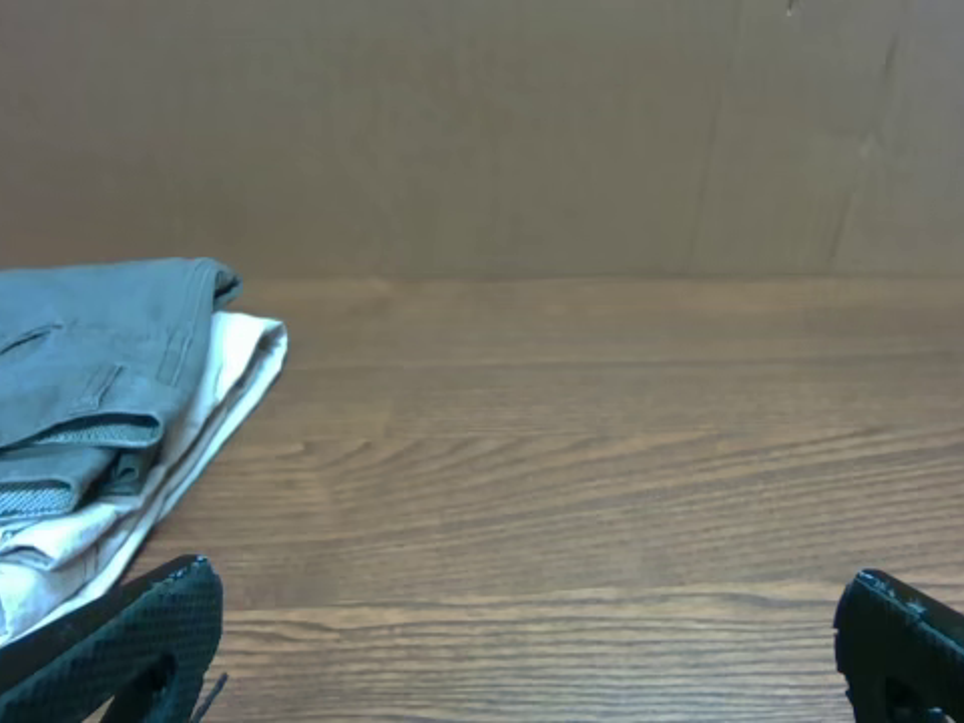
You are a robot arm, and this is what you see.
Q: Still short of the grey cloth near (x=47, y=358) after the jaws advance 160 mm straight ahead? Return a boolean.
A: True
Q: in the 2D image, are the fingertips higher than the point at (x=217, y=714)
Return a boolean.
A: True.
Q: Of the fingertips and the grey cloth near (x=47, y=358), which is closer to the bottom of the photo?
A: The fingertips.
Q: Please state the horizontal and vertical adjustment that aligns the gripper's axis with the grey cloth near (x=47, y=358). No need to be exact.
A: Left: 242 mm, down: 67 mm.
